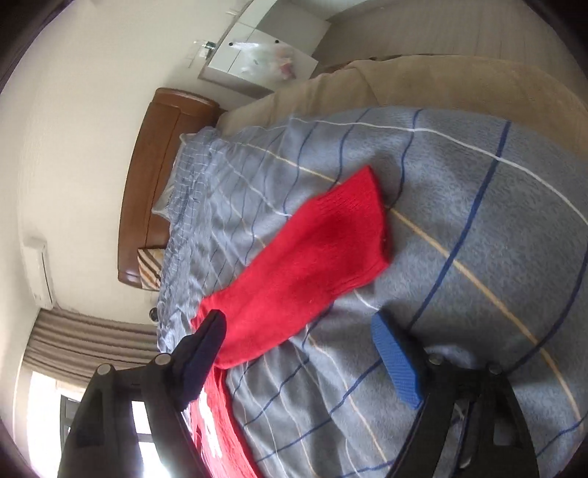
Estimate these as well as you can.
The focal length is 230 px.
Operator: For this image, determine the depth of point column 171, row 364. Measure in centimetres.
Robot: 6.9 centimetres, roughly.
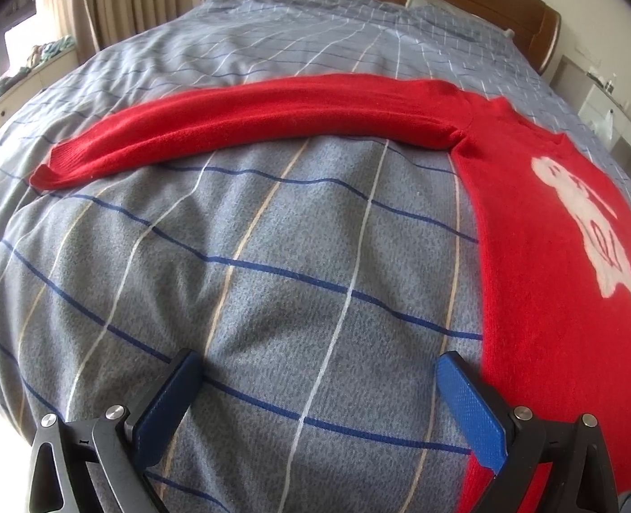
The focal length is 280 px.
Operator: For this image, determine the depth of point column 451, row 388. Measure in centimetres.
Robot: 8.2 centimetres, roughly.
